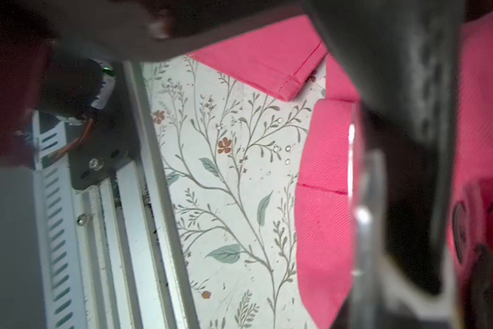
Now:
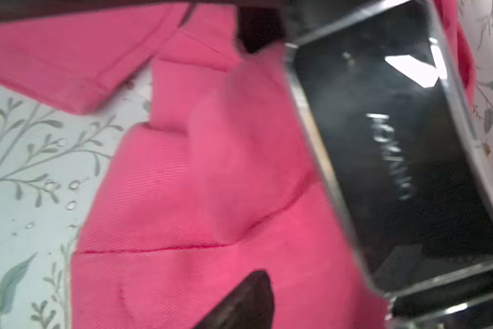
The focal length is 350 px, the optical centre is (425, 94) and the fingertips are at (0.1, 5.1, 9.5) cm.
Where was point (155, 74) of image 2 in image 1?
[327, 69]
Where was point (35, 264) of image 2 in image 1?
[272, 197]
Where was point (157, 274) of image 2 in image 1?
[336, 207]
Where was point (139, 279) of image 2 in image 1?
[327, 210]
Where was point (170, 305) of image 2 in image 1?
[343, 231]
